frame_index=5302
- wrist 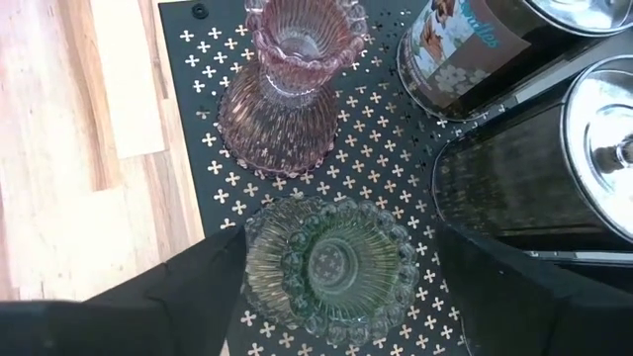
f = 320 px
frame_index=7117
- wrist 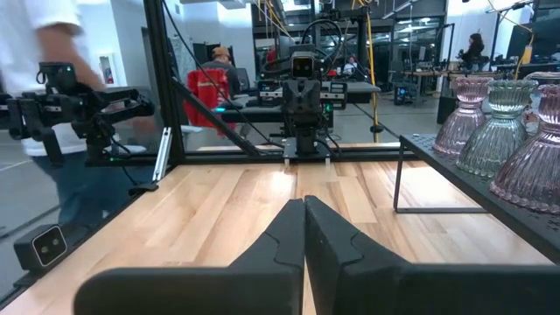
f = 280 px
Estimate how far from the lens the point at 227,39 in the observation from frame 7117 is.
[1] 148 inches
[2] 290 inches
1
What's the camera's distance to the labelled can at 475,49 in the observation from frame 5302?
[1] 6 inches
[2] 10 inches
1
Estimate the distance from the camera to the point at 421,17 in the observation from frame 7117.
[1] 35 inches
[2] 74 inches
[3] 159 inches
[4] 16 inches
3
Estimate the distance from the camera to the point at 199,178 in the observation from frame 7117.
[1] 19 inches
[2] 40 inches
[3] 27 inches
3
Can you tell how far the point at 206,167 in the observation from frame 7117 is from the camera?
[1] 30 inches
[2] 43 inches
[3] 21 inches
1
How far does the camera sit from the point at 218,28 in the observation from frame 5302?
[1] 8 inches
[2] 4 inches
1
